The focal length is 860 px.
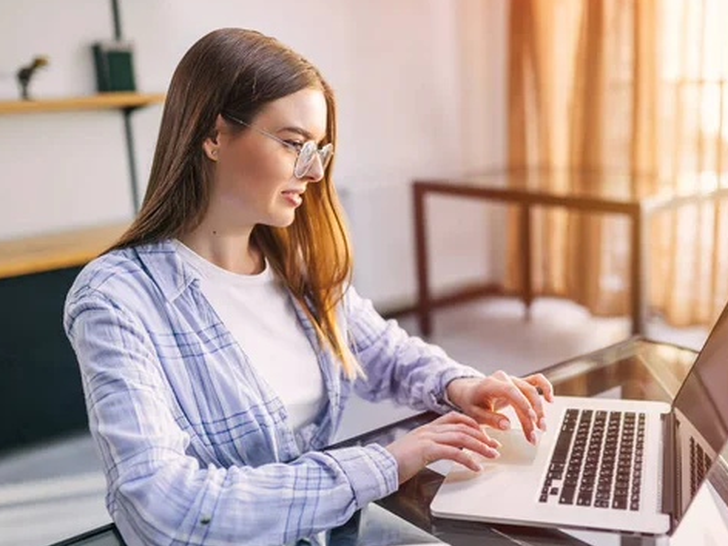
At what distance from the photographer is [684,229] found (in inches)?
129

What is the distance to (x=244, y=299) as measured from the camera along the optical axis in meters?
1.21

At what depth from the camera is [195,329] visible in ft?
3.57

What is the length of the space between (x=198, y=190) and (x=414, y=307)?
2.72 m

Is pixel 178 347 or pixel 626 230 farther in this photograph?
pixel 626 230

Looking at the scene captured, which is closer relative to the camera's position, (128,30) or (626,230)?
(128,30)

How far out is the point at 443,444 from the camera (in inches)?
38.7

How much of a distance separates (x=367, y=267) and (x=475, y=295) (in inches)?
27.0

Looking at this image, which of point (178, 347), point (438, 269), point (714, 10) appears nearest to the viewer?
point (178, 347)

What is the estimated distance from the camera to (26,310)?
8.14 feet

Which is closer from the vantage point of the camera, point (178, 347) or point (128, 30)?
point (178, 347)

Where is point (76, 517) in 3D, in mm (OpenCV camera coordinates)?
(-723, 615, 2189)

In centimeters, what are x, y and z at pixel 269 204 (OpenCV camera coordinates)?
(-13, -9, 115)

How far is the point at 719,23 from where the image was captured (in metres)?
2.98

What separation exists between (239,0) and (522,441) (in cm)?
247

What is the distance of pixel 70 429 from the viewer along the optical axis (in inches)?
103

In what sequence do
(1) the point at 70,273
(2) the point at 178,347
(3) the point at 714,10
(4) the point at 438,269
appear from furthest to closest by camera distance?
(4) the point at 438,269
(3) the point at 714,10
(1) the point at 70,273
(2) the point at 178,347

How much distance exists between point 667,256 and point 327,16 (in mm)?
1623

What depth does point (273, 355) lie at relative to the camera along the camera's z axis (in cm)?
119

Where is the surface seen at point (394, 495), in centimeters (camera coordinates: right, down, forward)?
(3, 25, 97)

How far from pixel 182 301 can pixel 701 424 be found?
0.64m

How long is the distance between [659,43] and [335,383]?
8.07ft

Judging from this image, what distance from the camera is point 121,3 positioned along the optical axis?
2891 millimetres
